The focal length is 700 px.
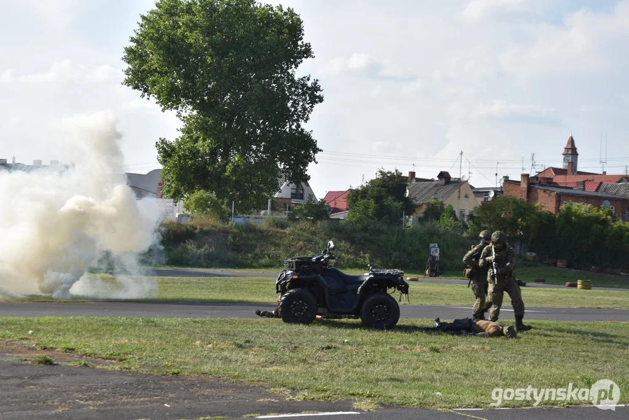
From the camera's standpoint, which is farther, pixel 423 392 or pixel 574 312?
pixel 574 312

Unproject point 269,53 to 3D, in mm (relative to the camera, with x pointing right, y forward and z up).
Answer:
(-3104, 48281, 10727)

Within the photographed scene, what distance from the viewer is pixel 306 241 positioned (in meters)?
50.2

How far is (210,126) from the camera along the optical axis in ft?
155

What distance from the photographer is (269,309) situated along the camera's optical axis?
18484 millimetres

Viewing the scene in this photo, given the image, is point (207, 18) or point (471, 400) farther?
point (207, 18)

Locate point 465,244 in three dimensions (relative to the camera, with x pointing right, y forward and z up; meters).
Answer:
(11.87, 55.03, -2.70)

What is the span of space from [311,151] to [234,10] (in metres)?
11.1

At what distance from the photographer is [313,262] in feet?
49.4

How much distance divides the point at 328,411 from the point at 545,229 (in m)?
53.8

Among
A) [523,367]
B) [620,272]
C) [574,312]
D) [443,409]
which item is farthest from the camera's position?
[620,272]

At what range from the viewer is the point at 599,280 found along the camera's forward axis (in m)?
49.4

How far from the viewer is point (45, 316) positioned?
14492mm

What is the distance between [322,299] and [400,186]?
65.5 m

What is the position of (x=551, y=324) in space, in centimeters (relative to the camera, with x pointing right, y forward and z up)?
(574, 1698, -278)

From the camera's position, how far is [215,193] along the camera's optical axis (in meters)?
50.2

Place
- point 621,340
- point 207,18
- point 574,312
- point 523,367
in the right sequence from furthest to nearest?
point 207,18 → point 574,312 → point 621,340 → point 523,367

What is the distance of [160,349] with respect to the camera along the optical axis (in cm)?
1076

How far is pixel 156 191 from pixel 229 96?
3080 cm

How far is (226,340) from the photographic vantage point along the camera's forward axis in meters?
12.0

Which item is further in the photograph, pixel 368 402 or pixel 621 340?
pixel 621 340

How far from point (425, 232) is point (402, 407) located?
47645 mm

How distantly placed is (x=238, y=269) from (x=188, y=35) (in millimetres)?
16183
